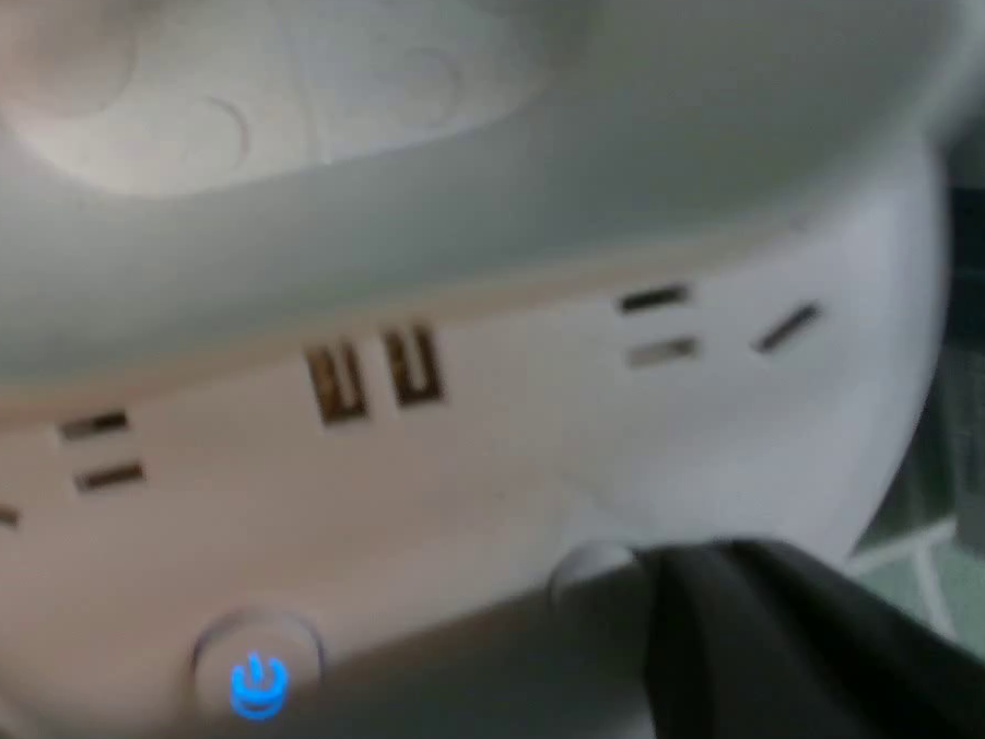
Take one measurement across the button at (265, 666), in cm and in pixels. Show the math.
Actual size ≈ 1.5 cm
Opposite edges: (195, 666), (323, 666)
Size in pixels = 323 − 195 = 128 px
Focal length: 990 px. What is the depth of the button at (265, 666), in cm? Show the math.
Depth = focal length × actual size ÷ size in pixels = 990 × 1.5 ÷ 128 = 11.6 cm
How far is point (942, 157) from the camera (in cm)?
11.8
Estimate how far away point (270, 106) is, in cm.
10.3
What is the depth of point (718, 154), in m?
0.07
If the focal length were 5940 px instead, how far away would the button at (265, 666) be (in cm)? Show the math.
Depth = focal length × actual size ÷ size in pixels = 5940 × 1.5 ÷ 128 = 69.6 cm
